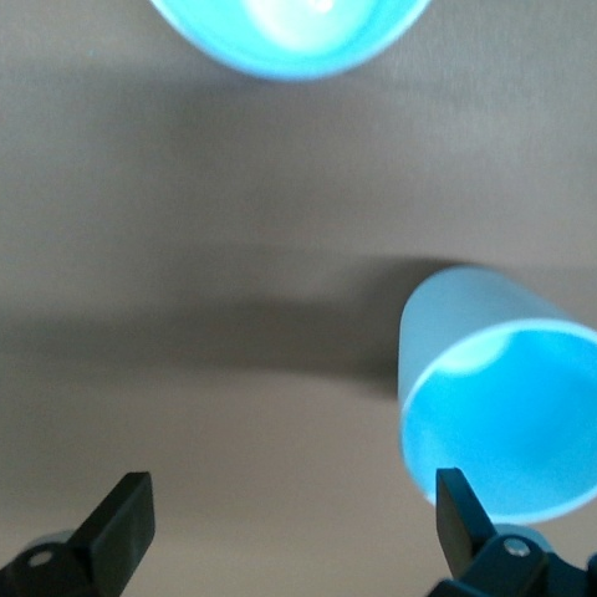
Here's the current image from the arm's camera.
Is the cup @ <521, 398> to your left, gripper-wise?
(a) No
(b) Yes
a
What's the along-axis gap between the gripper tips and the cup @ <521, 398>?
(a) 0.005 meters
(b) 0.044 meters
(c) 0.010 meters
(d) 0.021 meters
b
